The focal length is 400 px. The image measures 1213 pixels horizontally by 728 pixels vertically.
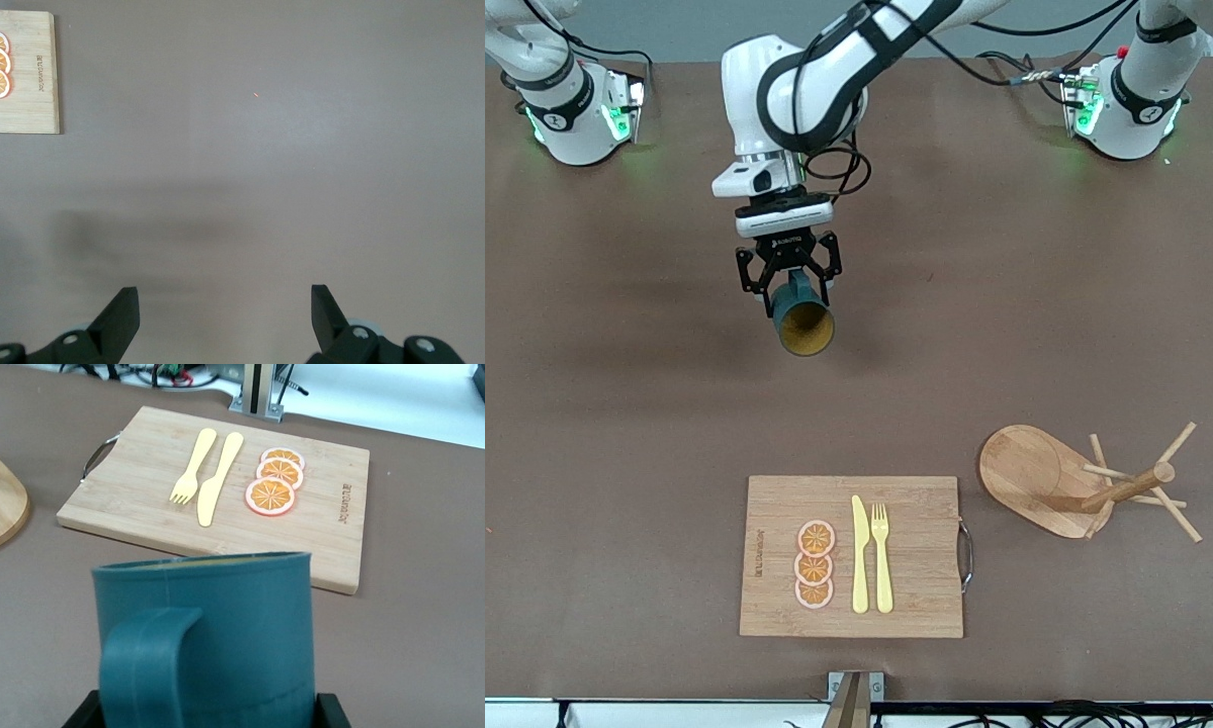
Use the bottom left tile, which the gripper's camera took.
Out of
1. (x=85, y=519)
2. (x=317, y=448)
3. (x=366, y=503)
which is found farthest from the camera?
(x=317, y=448)

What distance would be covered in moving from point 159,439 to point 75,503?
5.95 inches

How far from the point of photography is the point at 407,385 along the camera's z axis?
737 mm

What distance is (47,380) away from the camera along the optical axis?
2.153 ft

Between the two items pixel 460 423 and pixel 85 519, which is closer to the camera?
pixel 85 519

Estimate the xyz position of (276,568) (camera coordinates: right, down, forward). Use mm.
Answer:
(10, 7, 114)

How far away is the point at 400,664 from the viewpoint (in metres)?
0.35

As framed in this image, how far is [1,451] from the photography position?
1.723ft

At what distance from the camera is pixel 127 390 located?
2.125 feet

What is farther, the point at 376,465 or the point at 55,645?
the point at 376,465

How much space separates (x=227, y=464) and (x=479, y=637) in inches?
13.10

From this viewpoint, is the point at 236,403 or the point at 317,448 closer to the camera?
the point at 317,448

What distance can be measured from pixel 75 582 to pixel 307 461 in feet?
1.03

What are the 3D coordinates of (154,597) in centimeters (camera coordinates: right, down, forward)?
(-2.4, 1.4, 10.8)

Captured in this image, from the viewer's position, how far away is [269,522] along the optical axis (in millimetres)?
443

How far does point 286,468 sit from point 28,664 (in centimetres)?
35.0

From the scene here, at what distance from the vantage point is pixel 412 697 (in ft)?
1.09

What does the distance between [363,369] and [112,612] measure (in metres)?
0.79

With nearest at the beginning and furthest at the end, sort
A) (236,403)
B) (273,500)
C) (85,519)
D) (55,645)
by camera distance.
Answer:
(55,645), (85,519), (273,500), (236,403)

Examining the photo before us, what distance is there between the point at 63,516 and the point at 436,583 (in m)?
0.41

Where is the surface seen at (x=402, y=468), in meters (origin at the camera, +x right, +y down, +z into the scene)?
(0.218, -0.105, 0.551)

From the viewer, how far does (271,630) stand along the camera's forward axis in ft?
0.37

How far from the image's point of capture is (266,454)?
0.52 metres
